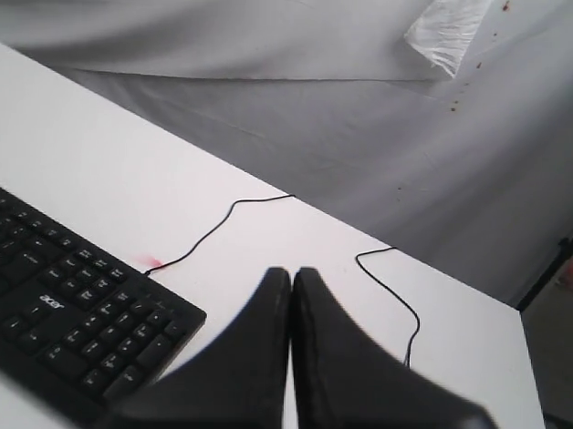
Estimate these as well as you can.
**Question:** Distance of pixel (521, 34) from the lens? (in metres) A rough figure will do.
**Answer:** 1.02

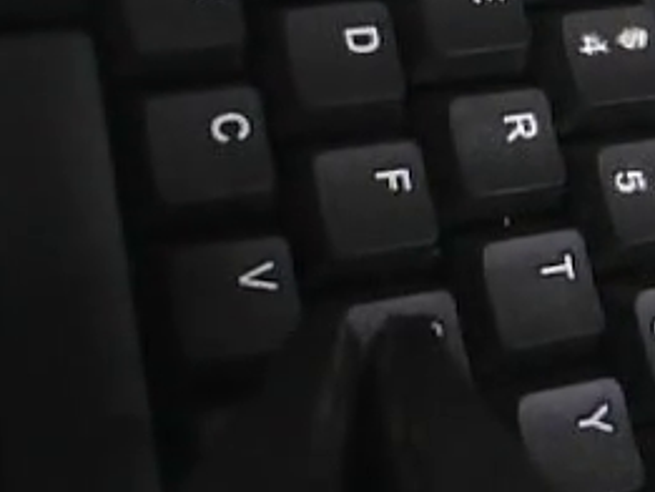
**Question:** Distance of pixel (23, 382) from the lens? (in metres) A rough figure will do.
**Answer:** 0.14

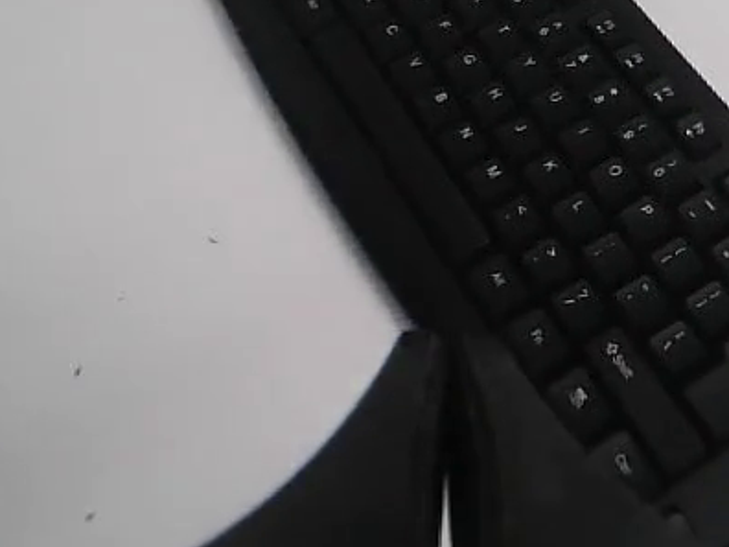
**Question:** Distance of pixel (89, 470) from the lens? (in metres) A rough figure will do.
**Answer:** 0.32

